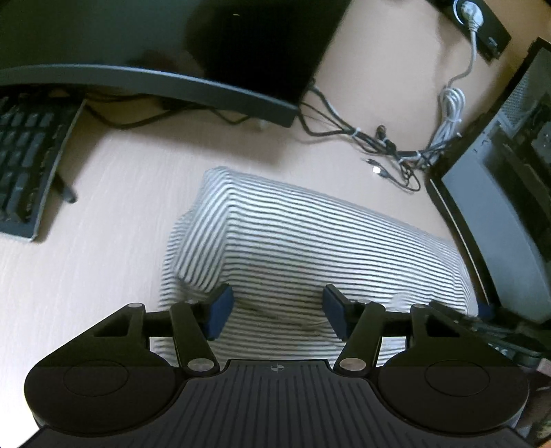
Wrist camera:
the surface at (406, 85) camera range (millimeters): 350
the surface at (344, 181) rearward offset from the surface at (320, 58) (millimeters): 185
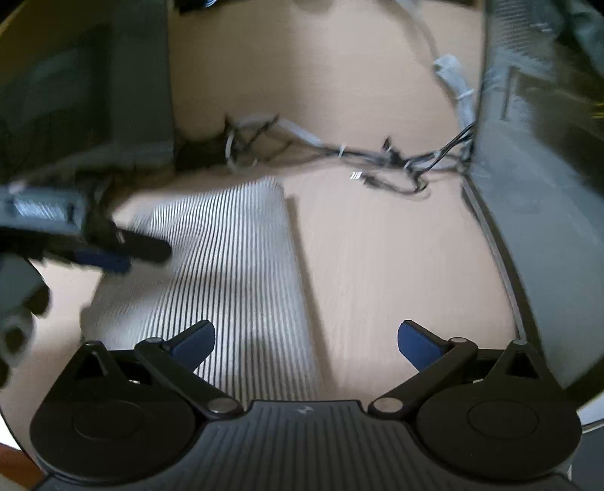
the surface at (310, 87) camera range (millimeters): 394
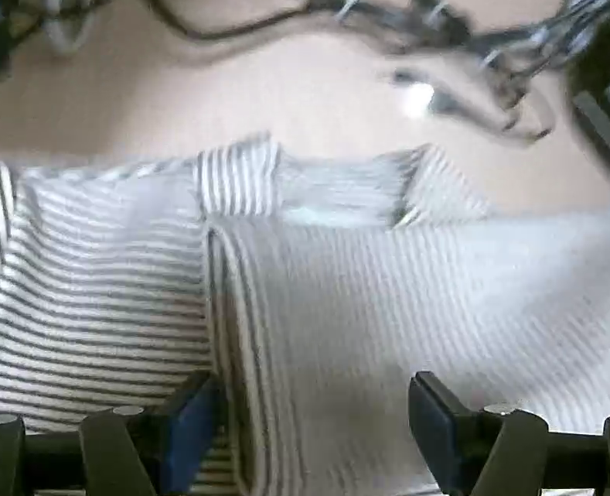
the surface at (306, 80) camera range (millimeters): 296
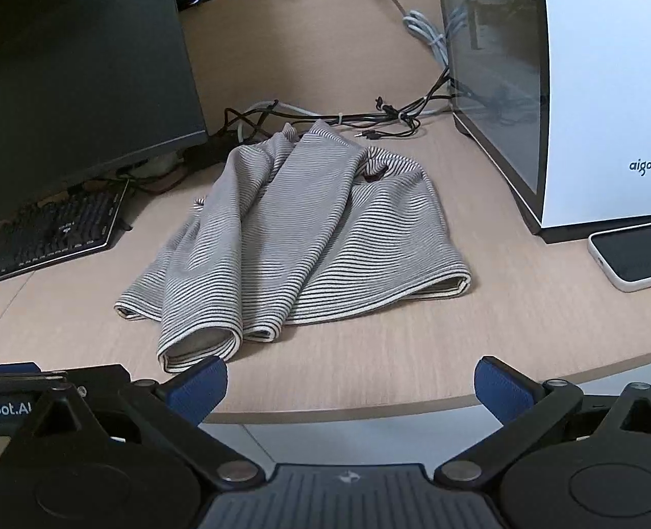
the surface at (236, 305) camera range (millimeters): 276
